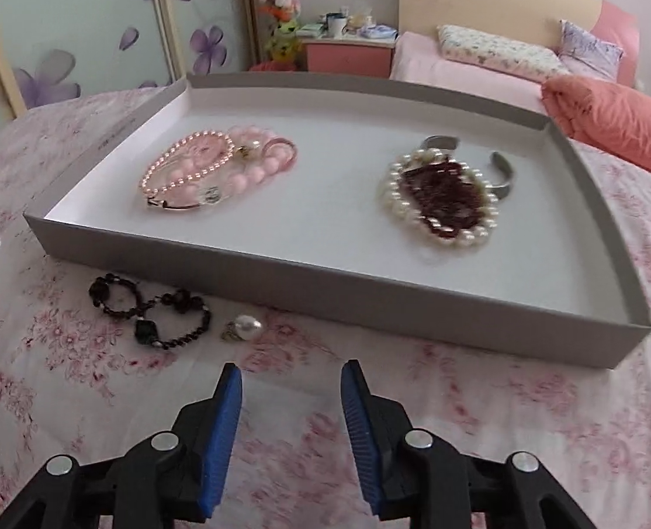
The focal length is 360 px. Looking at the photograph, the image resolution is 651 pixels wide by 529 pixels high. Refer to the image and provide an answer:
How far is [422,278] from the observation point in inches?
6.46

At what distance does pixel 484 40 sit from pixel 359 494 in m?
1.893

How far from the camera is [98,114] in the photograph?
33.4 centimetres

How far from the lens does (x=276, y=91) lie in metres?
0.281

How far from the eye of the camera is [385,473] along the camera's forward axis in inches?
2.73

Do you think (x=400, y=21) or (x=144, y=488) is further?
(x=400, y=21)

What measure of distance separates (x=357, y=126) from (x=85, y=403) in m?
0.253

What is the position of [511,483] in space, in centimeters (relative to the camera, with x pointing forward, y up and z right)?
(6.0, -4.7, 4.2)

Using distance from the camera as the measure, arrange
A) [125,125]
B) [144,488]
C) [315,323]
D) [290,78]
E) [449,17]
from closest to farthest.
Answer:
[144,488] → [315,323] → [125,125] → [290,78] → [449,17]

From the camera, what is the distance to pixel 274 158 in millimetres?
213

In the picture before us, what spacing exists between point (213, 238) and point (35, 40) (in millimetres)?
1086

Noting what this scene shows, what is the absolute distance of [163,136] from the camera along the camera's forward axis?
26.7 cm

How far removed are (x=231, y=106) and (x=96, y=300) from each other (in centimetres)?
21.3

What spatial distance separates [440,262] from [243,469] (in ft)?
0.415

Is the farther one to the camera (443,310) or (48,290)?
(48,290)

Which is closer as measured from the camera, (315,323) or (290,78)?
(315,323)

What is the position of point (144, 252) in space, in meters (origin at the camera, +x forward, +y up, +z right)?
(0.141, 0.006, -0.077)

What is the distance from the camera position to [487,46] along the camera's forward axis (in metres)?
1.333

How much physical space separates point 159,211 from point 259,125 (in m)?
0.116

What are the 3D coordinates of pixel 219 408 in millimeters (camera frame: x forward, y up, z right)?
(88, -39, -28)

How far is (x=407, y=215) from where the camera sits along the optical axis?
184 mm

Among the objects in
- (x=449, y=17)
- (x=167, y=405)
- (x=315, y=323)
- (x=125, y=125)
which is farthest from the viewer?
(x=449, y=17)

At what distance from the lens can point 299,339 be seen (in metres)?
0.144
